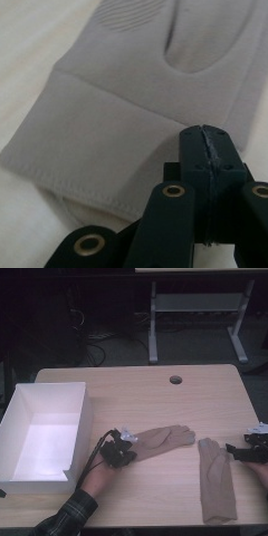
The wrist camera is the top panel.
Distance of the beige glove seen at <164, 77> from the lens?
4.9 inches

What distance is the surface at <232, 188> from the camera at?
3.0 inches

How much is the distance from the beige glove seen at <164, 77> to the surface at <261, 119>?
1.9 inches

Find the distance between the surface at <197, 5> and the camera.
5.2 inches

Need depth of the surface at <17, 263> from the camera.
4.6 inches

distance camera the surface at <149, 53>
5.1 inches

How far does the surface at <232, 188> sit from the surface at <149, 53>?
3.1 inches

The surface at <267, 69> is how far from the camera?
4.4 inches

